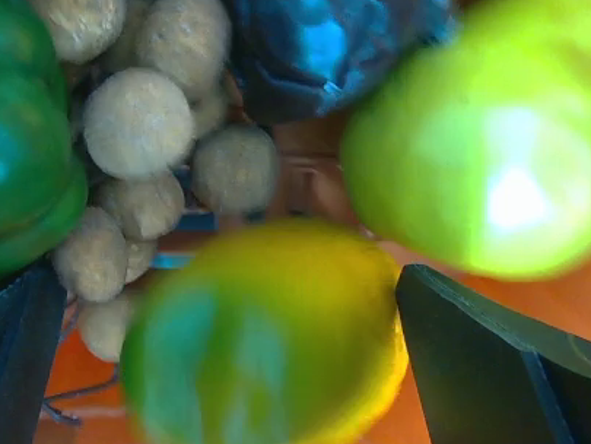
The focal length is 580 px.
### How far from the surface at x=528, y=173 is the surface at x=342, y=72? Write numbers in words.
Five centimetres.

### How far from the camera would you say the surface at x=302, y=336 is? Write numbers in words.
Thirteen centimetres.

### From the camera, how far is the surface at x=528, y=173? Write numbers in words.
Thirteen centimetres.

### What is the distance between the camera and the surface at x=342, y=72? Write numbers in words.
Twelve centimetres.

